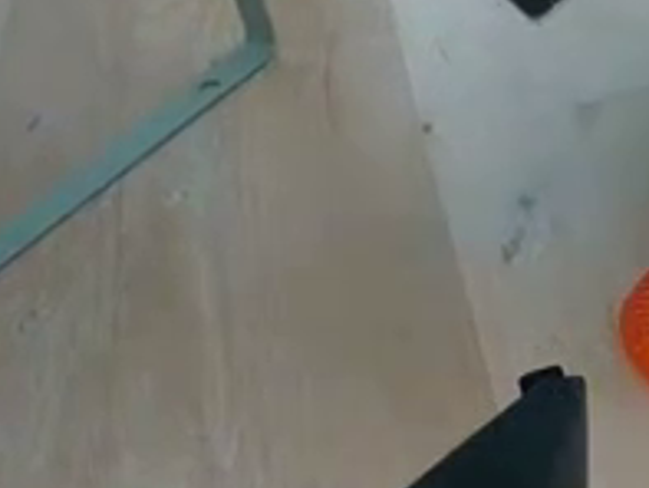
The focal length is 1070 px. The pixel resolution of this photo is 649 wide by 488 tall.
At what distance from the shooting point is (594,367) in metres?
0.26

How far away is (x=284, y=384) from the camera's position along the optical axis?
11.00 inches

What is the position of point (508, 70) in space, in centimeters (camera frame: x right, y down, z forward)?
(6.1, -5.8, 35.1)

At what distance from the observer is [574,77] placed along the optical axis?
34.0 cm

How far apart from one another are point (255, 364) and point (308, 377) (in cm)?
1.5

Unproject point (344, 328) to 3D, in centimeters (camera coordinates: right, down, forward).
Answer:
(0.6, 2.2, 28.8)

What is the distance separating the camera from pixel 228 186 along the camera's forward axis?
34.2 cm

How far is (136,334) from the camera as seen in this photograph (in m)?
0.30

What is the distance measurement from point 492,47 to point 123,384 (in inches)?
6.42

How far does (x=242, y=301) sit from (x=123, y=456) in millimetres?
52

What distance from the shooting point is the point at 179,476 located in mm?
268

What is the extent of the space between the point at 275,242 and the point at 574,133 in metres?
0.10

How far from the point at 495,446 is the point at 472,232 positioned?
0.22 m

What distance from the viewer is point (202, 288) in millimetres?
313

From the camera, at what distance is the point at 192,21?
0.41m

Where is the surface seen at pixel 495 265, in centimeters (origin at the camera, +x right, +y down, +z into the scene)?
(4.7, 0.6, 29.1)

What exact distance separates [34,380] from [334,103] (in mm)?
125

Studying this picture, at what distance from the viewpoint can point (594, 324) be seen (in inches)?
10.49
